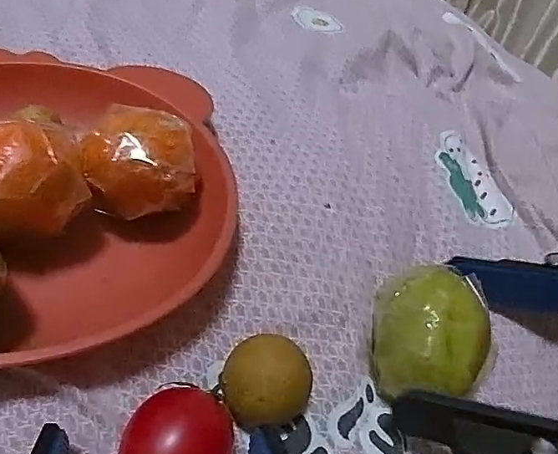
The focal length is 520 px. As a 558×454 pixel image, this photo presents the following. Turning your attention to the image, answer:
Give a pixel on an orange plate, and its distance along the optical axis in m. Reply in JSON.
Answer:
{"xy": [73, 349], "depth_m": 0.114}

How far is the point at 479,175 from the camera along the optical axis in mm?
268

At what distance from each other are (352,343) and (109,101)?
128 millimetres

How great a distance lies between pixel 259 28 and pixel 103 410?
0.233m

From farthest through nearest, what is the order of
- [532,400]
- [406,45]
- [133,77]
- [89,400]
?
[406,45] > [133,77] > [532,400] > [89,400]

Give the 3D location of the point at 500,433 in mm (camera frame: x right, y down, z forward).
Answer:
(64, 53, 126)

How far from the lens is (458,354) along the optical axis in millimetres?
152

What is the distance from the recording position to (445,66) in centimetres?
37.0

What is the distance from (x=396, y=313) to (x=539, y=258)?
0.122 meters

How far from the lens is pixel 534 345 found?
19.6cm

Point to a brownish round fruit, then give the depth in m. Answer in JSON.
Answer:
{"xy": [267, 381], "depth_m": 0.132}

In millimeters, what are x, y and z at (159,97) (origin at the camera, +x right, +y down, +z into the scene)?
(-44, -51, 192)

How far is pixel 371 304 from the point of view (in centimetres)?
17.8

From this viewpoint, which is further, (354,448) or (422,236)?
(422,236)

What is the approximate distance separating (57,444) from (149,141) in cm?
9.6

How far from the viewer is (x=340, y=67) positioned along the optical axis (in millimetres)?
283

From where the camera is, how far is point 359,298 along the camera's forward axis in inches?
7.00

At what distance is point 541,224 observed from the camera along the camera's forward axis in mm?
263

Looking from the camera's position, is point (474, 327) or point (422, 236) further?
point (422, 236)
